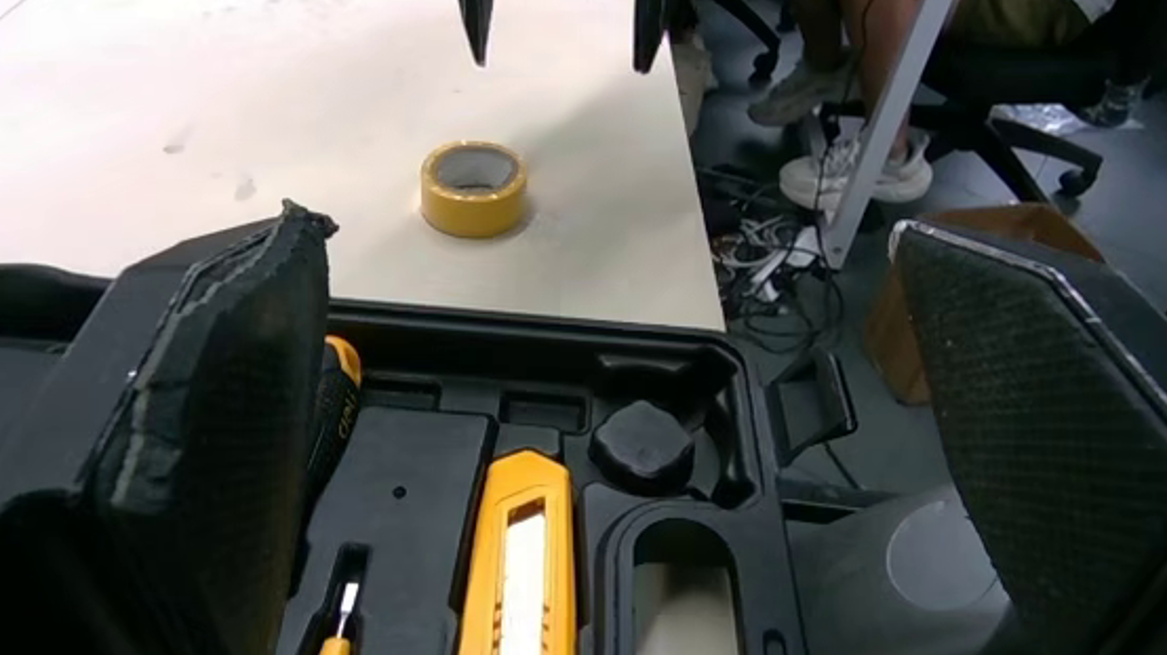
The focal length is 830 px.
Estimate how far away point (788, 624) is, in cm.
19.4
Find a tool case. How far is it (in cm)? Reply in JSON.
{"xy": [51, 603], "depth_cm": 5.7}
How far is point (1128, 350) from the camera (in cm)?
6.5
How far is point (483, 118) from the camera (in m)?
0.413
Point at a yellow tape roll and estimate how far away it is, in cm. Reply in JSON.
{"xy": [472, 182], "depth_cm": 34.8}
